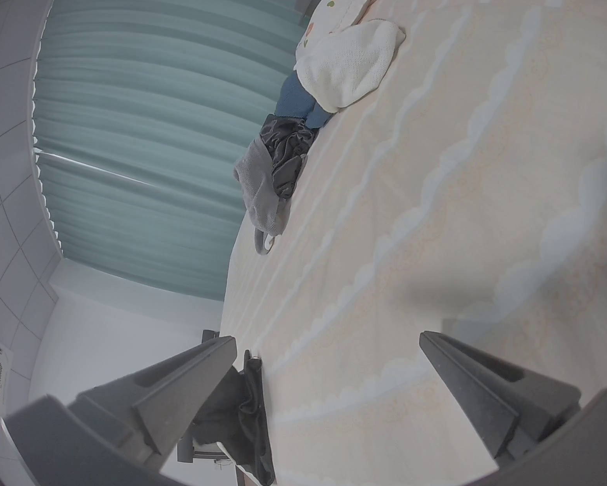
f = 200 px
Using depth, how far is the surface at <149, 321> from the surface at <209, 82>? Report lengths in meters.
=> 2.70
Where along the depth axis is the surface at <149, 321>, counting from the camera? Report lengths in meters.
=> 2.19
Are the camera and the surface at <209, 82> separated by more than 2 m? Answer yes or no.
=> No
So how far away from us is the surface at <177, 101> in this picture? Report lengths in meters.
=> 1.12
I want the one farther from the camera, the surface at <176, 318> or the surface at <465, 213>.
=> surface at <176, 318>
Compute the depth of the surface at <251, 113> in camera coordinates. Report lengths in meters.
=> 1.28
